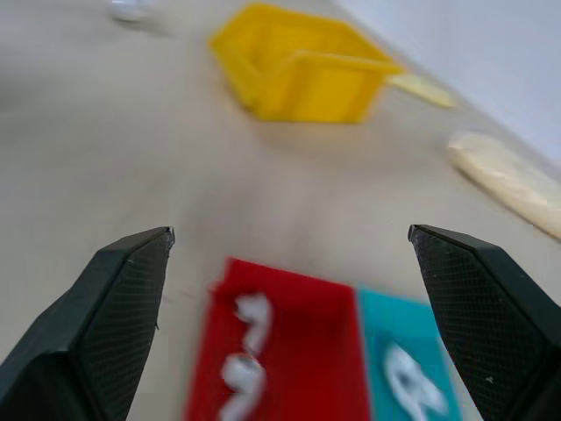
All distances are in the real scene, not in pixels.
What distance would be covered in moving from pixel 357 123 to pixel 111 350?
0.41 metres

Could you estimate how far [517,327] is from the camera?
6.0 cm

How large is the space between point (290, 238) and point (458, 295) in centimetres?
18.4

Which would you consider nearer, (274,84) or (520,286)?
(520,286)

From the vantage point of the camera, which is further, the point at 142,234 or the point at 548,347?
the point at 142,234

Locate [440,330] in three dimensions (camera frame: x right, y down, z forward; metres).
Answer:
(0.042, 0.030, 0.087)

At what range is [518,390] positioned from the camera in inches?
2.38

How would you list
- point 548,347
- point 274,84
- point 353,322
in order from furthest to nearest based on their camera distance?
point 274,84 → point 353,322 → point 548,347

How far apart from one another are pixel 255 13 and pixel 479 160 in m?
0.30

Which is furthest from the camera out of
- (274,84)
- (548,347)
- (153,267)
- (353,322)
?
(274,84)

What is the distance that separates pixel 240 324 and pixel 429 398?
108 mm

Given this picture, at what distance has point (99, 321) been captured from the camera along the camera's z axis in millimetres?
60

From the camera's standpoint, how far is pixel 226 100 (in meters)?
0.37

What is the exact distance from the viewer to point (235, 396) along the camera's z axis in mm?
168

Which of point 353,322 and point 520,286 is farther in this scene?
point 353,322

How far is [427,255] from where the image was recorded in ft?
0.31

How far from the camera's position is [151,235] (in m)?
0.09

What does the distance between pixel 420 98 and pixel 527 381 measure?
0.58m

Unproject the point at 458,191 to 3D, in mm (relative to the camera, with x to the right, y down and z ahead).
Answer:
(204, -21, 383)

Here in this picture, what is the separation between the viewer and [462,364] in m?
0.08

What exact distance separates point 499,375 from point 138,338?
0.07m

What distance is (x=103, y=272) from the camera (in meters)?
0.07

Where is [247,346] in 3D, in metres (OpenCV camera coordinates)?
(-0.015, 0.073, 0.185)
